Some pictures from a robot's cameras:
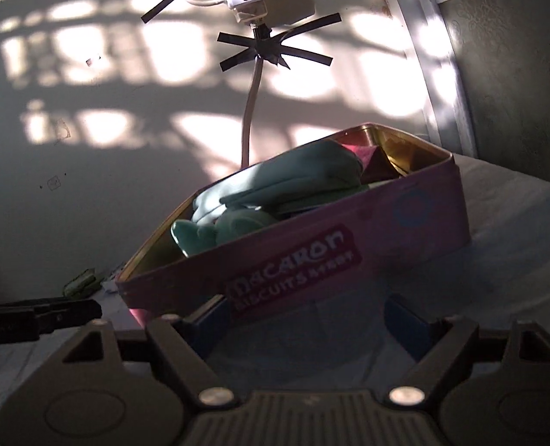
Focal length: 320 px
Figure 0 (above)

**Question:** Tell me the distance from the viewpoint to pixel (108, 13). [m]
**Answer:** Approximately 0.461 metres

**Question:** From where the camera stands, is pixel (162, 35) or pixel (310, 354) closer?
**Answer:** Pixel (310, 354)

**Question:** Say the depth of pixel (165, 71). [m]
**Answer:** Approximately 0.518 metres

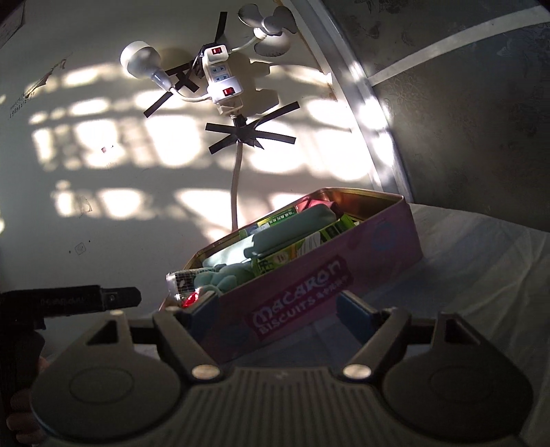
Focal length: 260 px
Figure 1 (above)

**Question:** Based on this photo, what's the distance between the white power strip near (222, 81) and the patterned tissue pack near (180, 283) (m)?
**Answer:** Approximately 0.409 metres

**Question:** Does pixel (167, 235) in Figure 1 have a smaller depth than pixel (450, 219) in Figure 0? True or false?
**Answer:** False

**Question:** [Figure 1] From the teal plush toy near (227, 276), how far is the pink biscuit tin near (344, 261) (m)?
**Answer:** Approximately 0.130 metres

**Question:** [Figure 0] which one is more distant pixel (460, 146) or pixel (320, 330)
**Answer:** Pixel (460, 146)

